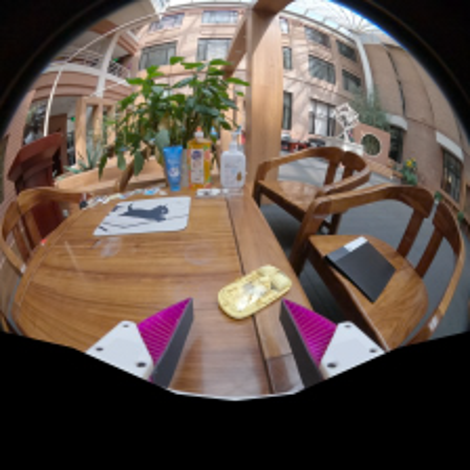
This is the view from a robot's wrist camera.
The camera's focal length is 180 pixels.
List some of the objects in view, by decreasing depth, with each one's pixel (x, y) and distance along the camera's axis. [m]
1. white sculpture: [345, 114], 4.161 m
2. wooden chair: [294, 198], 1.027 m
3. white pump bottle: [231, 162], 0.584 m
4. blue tube: [173, 156], 0.559 m
5. yellow liquid bottle: [198, 150], 0.545 m
6. black notebook: [357, 261], 0.539 m
7. white placemat: [158, 215], 0.454 m

